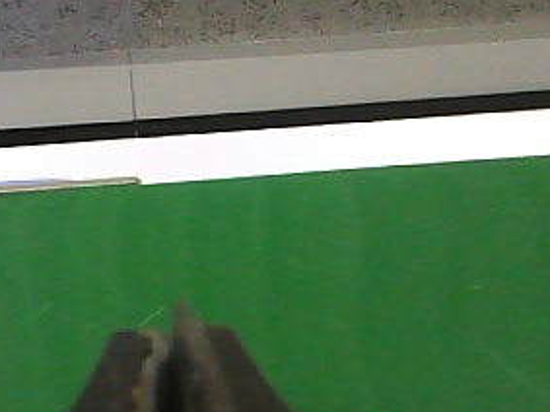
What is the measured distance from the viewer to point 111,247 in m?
0.343

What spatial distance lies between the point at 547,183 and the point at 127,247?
159 millimetres

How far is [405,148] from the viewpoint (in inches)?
21.42

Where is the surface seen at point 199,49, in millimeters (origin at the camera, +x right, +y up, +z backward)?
(-44, 91, -550)

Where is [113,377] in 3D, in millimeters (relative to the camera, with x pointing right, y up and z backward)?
(-18, -19, -104)

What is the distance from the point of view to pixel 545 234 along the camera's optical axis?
346mm

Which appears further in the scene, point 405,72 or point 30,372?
point 405,72

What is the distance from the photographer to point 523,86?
1.950 ft

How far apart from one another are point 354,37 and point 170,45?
0.348 feet

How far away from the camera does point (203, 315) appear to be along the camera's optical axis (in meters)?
0.309

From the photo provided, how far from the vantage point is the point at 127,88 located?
1.856 ft

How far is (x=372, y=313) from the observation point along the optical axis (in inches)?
12.12

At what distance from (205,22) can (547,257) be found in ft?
0.888

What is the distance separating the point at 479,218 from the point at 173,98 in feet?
0.869

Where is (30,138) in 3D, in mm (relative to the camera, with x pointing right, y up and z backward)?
(-151, 41, -575)

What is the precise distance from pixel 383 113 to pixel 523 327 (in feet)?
0.997

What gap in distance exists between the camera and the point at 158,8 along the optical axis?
1.740 ft

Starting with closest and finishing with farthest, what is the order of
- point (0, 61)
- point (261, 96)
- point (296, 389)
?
point (296, 389) → point (0, 61) → point (261, 96)

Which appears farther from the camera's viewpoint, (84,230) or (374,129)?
(374,129)

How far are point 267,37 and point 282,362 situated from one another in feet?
0.970

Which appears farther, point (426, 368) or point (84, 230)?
point (84, 230)

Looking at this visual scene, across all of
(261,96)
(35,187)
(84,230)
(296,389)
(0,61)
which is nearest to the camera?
(296,389)

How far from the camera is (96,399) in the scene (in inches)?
3.89
